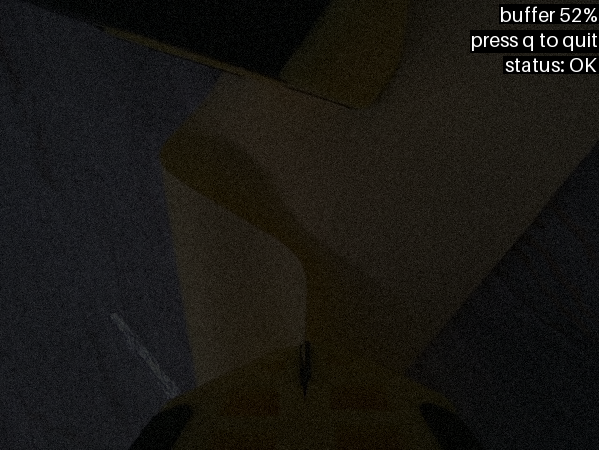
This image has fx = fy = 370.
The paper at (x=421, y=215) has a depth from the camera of 9 centimetres.
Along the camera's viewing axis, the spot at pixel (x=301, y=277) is 10 centimetres out.
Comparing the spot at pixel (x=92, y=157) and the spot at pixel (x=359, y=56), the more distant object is the spot at pixel (x=92, y=157).
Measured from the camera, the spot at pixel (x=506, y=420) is 8 centimetres away.
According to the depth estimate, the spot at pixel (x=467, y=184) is 8 centimetres from the camera.
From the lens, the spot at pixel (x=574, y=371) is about 8 centimetres away.
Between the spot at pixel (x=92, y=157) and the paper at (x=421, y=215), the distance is 13 centimetres.
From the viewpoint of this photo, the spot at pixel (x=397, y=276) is 9 centimetres away.
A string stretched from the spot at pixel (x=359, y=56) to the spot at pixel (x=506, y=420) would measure 9 centimetres.
